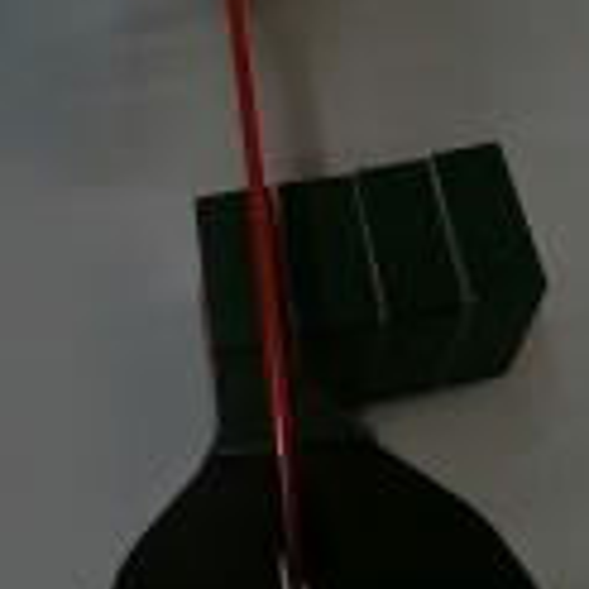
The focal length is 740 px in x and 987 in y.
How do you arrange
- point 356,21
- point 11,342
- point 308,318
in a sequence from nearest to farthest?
1. point 308,318
2. point 11,342
3. point 356,21

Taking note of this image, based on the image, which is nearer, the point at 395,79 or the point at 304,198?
the point at 304,198

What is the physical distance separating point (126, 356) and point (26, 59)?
10.2cm

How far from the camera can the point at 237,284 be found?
169 millimetres

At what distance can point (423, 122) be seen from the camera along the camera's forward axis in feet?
0.825

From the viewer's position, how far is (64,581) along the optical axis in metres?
0.187

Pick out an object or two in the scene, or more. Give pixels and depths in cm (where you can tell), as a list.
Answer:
- thin red knife (260, 232)
- dark green sushi roll (375, 275): 17.7 cm

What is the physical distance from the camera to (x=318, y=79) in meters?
0.259

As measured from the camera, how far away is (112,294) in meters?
0.222

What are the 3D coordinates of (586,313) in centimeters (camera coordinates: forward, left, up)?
(22.2, -8.6, -0.4)

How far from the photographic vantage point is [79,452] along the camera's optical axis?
20.1cm

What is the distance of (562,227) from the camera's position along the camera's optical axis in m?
0.235

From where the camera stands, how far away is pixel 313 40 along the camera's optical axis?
0.873 ft

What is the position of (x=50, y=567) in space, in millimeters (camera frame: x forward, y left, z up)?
(188, 63, -53)

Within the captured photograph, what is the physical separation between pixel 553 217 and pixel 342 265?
0.092 metres

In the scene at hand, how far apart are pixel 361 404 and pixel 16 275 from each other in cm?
11.0

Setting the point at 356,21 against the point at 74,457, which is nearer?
the point at 74,457
